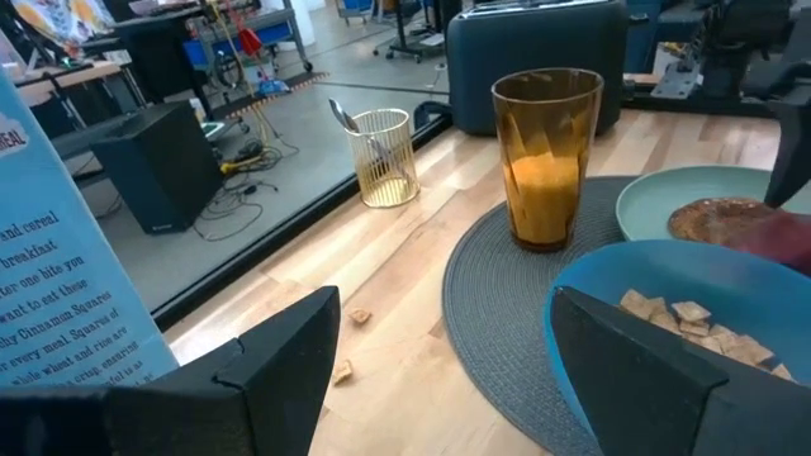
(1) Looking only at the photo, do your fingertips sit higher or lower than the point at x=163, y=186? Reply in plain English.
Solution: In the photo, the fingertips appear lower than the point at x=163, y=186.
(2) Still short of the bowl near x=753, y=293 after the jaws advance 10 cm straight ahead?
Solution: yes
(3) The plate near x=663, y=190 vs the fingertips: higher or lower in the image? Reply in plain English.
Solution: In the image, the plate near x=663, y=190 appears higher than the fingertips.
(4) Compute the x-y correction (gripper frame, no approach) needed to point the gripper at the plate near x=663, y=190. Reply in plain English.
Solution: The in-plane displacement from the gripper axis to the plate near x=663, y=190 amounts to 26.0 cm to the right and 5.1 cm down.
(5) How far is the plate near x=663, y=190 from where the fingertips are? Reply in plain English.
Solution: From the fingertips, the distance to the plate near x=663, y=190 comes to 42.2 cm.
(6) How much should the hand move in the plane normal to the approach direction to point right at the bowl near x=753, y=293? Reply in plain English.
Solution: In the gripper's own frame, pointing the fingers straight at the bowl near x=753, y=293 calls for a shift of 22.2 cm to the right and 7.8 cm down.
